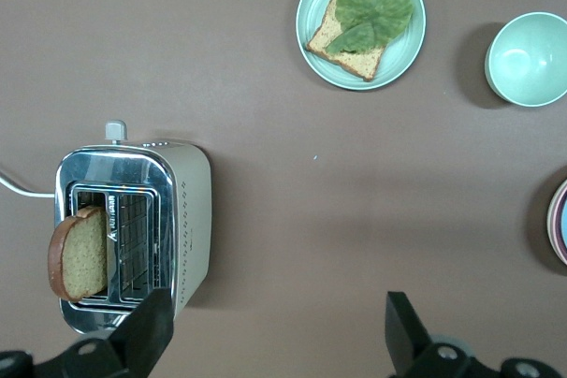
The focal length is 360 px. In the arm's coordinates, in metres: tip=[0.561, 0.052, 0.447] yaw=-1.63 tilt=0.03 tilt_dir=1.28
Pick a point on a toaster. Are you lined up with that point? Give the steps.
Toaster: at (152, 186)
Spot straight below the gripper: (304, 190)
Offset right in the image ≈ -0.178 m
Offset up in the image ≈ 0.030 m
Image right, in the arm's axes = (cos(yaw), sin(yaw)) = (cos(-1.63), sin(-1.63)) = (-0.059, -0.998)
Image up, in the arm's axes = (-sin(yaw), cos(yaw)) = (0.998, -0.059)
Move = offset right * image right + offset up * image up = -0.178 * (-0.059, -0.998) + 0.030 * (0.998, -0.059) = (0.040, 0.176) m
New position = tip + move = (0.561, 0.052) + (0.040, 0.176) = (0.601, 0.228) m
Length of the move = sqrt(0.040^2 + 0.176^2) = 0.180 m
Lined up (within 0.02 m)? 0.180 >= 0.02, so no
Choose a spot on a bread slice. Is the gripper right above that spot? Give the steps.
Bread slice: at (78, 242)
Spot straight below the gripper: (304, 190)
Offset right in the image ≈ -0.261 m
Offset up in the image ≈ -0.032 m
Image right, in the arm's axes = (cos(yaw), sin(yaw)) = (cos(-1.63), sin(-1.63)) = (-0.059, -0.998)
Image up, in the arm's axes = (-sin(yaw), cos(yaw)) = (0.998, -0.059)
Move = offset right * image right + offset up * image up = -0.261 * (-0.059, -0.998) + (-0.032) * (0.998, -0.059) = (-0.017, 0.262) m
New position = tip + move = (0.561, 0.052) + (-0.017, 0.262) = (0.544, 0.314) m
Length of the move = sqrt((-0.017)^2 + 0.262^2) = 0.263 m
Lined up (within 0.02 m)? 0.263 >= 0.02, so no
